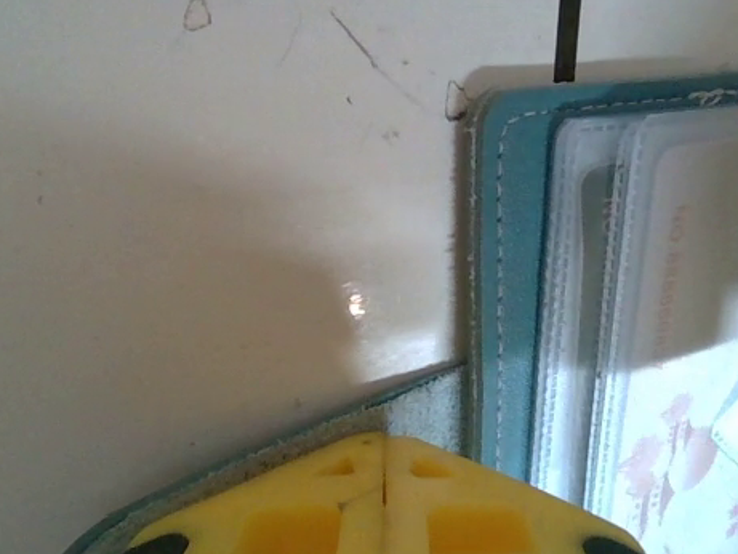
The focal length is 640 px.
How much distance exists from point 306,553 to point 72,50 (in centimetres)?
6.1

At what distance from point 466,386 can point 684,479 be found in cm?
5.0

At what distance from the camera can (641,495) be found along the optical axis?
0.112 m

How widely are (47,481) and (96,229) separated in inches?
1.24

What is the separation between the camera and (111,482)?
0.264 ft

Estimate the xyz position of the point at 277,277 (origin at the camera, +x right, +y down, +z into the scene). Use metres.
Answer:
(-0.012, 0.000, 0.081)

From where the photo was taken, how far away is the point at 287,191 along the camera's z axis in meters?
0.078

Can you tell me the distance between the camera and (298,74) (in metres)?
0.073

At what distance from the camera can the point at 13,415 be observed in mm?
72

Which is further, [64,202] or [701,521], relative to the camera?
[701,521]

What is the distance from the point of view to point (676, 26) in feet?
0.315

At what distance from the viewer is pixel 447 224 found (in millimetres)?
89

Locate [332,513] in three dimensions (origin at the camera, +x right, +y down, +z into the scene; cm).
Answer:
(-0.4, 2.6, 7.3)

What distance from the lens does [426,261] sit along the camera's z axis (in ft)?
0.295

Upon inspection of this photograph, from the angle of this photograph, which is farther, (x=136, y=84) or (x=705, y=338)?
(x=705, y=338)

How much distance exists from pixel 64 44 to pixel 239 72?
0.71 inches

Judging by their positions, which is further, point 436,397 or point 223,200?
point 436,397
